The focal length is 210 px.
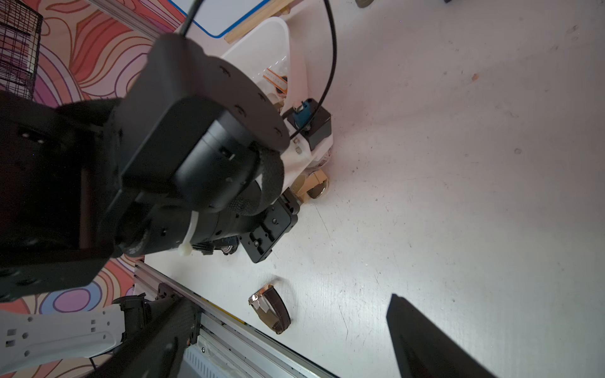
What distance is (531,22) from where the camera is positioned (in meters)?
0.195

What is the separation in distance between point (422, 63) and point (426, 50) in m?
0.014

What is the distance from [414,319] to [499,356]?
0.623 feet

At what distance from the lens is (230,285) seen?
0.406 m

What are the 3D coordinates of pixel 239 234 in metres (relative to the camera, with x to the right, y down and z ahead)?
(-0.055, 0.044, 0.216)

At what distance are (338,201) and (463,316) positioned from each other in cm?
16.6

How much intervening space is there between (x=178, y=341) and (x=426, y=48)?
1.081 feet

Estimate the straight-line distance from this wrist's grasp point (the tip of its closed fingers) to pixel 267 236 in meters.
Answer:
0.123

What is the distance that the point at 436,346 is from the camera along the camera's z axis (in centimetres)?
7.2

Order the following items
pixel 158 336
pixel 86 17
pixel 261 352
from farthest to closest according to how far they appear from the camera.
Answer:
pixel 86 17 → pixel 261 352 → pixel 158 336

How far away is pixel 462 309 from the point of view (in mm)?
203

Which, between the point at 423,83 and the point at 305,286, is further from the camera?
the point at 305,286

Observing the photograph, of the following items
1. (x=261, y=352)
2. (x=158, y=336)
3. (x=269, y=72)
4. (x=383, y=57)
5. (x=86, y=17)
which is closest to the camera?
(x=158, y=336)

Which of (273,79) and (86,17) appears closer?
(273,79)

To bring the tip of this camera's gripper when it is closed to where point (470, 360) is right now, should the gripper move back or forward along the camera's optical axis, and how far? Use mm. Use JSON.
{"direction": "back", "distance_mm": 31}

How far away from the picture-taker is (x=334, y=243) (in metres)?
0.287

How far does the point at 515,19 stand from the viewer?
0.202 metres

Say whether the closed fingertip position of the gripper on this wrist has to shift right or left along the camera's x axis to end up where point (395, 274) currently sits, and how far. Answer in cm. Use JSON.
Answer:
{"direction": "right", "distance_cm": 11.6}

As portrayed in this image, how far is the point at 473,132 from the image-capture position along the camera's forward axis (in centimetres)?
21.2

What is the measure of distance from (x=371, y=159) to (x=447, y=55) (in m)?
0.128

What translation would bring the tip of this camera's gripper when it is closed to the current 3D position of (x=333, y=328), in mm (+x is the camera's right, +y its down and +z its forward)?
(52, 120, 181)

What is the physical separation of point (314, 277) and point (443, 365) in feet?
0.794

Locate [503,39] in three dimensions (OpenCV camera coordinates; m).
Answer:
(0.204, -0.135, 0.205)

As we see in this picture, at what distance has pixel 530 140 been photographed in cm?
18.7

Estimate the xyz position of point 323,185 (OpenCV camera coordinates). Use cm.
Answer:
(4.1, -0.4, 29.3)

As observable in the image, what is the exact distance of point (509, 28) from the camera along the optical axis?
0.668ft

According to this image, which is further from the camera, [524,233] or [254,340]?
[254,340]
